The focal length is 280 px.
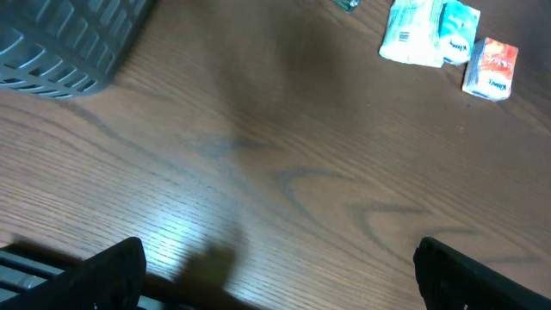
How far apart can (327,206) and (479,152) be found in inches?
9.42

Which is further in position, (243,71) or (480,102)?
(480,102)

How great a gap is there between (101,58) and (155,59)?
0.083 metres

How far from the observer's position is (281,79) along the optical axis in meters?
0.350

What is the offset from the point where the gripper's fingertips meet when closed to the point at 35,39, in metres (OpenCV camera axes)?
(-0.144, -0.103, 0.070)

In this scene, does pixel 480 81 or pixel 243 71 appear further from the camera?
pixel 480 81

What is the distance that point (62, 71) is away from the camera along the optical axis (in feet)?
0.688

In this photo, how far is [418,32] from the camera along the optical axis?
350mm

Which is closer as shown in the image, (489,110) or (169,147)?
(169,147)

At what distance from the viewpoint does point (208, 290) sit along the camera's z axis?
322 mm

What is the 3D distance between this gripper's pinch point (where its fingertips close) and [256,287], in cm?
26.8

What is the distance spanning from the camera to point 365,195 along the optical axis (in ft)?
1.185

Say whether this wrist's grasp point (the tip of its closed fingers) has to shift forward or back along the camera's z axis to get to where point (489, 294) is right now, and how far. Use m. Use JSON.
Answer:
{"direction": "back", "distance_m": 0.032}

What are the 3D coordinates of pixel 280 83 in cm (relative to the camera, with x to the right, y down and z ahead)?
(0.3, -9.1, 34.9)

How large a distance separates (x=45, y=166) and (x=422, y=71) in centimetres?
47.8

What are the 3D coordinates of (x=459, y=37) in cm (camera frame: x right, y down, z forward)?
(23.8, -15.5, 36.3)

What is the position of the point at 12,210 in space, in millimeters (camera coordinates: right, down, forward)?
(-280, 58, 292)

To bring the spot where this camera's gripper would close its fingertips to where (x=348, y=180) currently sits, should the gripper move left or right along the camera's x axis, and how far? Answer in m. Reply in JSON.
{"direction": "right", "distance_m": 0.091}

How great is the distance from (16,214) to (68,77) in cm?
18.0

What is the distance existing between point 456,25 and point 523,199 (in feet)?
0.882

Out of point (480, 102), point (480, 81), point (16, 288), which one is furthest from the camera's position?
point (480, 102)

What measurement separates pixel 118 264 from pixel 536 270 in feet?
1.790

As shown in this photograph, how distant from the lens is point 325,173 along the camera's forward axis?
0.354 metres

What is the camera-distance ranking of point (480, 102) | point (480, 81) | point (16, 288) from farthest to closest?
1. point (480, 102)
2. point (480, 81)
3. point (16, 288)

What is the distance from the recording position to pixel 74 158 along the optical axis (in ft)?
0.999

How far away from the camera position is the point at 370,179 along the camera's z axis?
1.193 ft

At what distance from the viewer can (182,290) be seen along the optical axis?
1.041 ft
